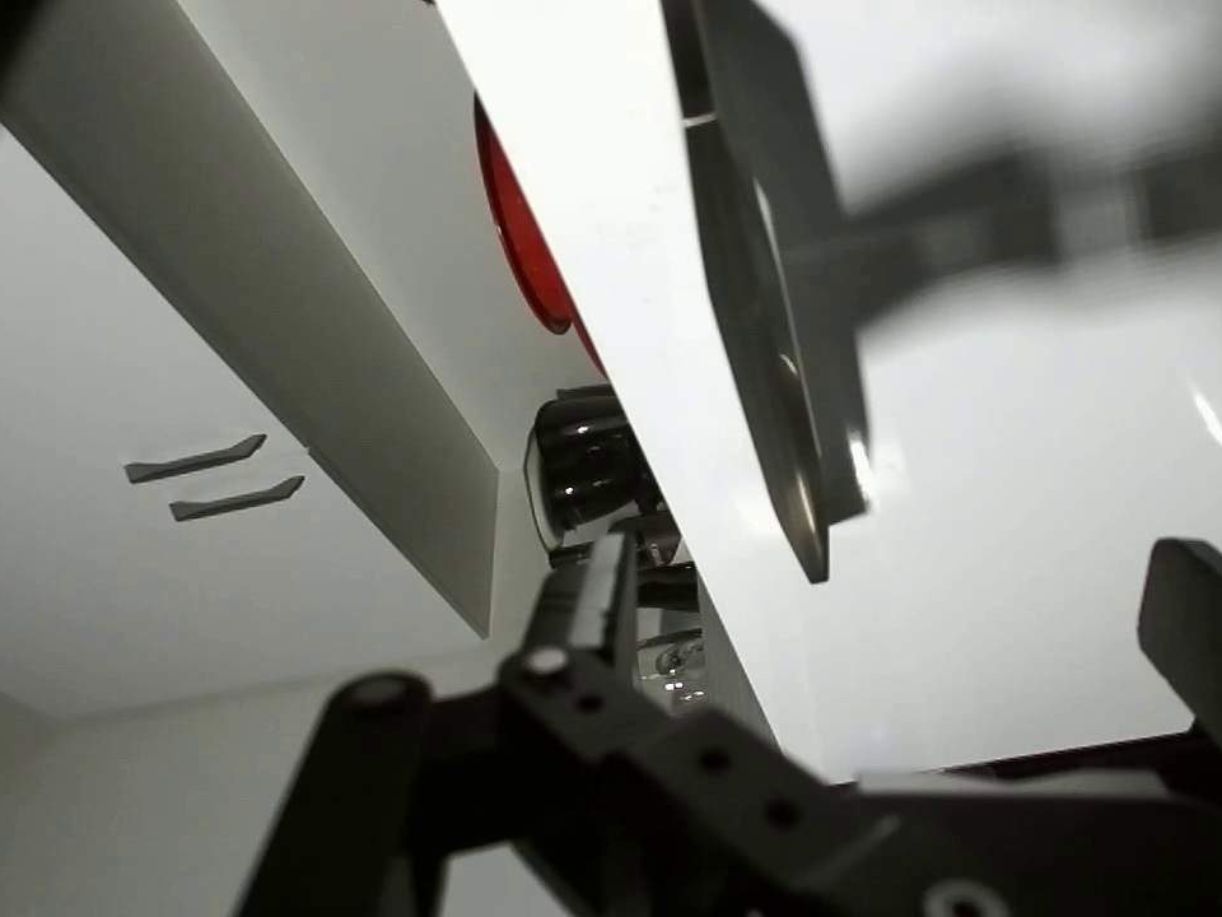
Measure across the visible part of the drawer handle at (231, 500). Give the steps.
Physical size ≈ 15.6 cm
Endpoints: (172, 513), (299, 486)
Size in the image = √((299 - 172)² + (513 - 486)²) = 130 px
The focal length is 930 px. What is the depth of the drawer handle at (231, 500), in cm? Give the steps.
Distance = focal length · physical size / size in the image = 930 · 15.6 / 130 = 111.6 cm
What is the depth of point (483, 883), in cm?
133.9
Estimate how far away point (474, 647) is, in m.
1.448
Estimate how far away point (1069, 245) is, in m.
0.209
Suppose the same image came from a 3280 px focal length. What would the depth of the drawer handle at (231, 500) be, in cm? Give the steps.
Distance = focal length · physical size / size in the image = 3280 · 15.6 / 130 = 393.6 cm
